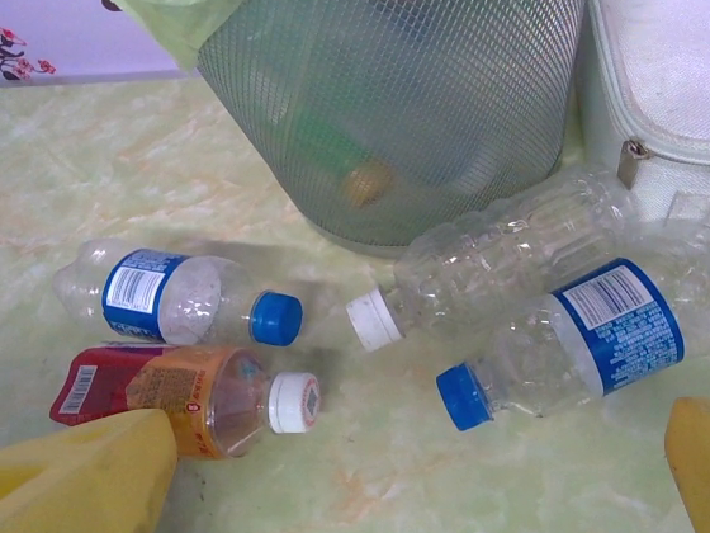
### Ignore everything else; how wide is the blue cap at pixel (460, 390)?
0.019 meters

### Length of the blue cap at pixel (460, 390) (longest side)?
0.029 meters

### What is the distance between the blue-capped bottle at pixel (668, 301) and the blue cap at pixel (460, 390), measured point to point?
0.104 meters

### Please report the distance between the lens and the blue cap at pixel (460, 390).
0.237 meters

